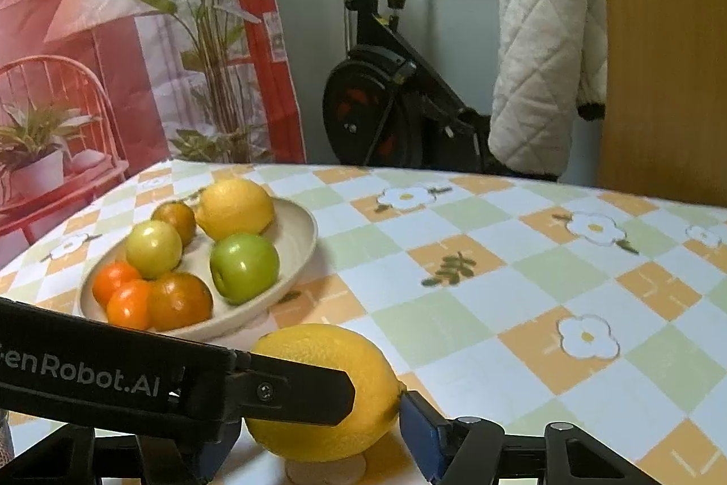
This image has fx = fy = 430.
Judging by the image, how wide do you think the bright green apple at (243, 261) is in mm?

The bright green apple at (243, 261): about 45 mm.

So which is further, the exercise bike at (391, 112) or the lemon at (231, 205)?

The farther one is the exercise bike.

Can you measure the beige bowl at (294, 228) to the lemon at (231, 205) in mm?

Roughly 55 mm in a straight line.

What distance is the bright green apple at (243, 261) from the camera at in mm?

The camera is 262 mm from the bright green apple at (243, 261).

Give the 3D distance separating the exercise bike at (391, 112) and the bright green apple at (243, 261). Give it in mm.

About 1069 mm, straight-line.

